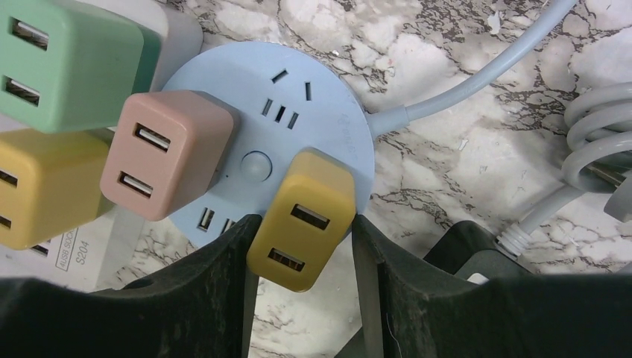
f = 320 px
Query: To pan the camera from the round blue socket hub toward the green plug seen at <80, 54>, which way should it not turn, left or right?
Result: right
Query: If the robot visits the white power strip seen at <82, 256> first and then the yellow plug seen at <310, 214>, which way does it travel between them, left or right?
Result: right
Query: If an ultrasonic sensor beside the lens pinged both, which echo would return first: the green plug seen at <80, 54> or the white power strip?
Result: the green plug
Query: If pixels are streamed from the bottom row upward, does the white power strip arrive after the green plug seen at <80, 54>?
Result: no
Query: Were the round blue socket hub and the white power strip swapped, would the camera then see the white power strip to the right or left of the round blue socket hub?
Result: right
Query: Would turning the camera right swing it away from or toward the green plug seen at <80, 54>?
Result: away from
